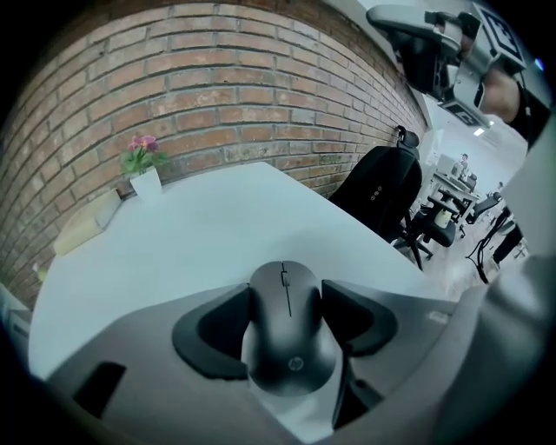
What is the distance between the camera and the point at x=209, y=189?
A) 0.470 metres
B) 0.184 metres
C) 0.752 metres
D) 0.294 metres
D)
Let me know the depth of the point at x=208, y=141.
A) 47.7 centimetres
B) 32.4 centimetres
B)
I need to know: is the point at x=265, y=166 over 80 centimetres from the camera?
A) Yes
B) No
B)
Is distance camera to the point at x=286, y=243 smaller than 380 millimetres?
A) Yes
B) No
A)
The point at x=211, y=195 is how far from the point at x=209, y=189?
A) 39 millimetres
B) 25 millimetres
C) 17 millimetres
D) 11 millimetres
A)
